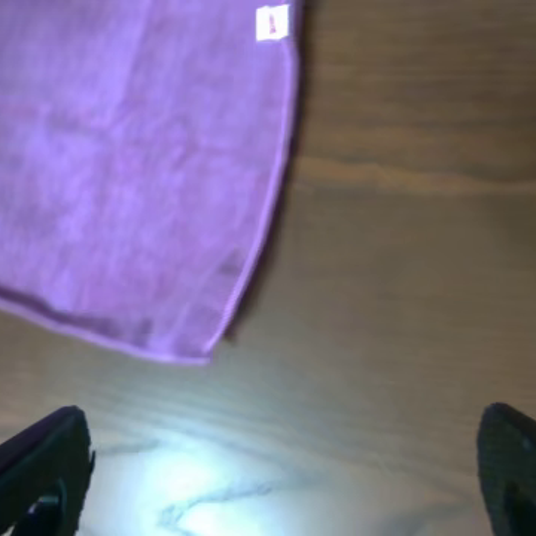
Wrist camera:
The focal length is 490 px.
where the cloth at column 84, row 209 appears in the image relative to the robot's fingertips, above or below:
above
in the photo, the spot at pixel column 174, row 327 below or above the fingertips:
above
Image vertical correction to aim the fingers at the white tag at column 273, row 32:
up
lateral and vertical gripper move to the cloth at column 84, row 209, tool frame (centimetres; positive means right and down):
[-14.4, 3.8]
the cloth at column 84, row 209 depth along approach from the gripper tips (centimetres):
26.7
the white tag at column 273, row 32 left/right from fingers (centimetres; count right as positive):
-0.5
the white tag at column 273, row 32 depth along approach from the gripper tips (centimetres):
30.4
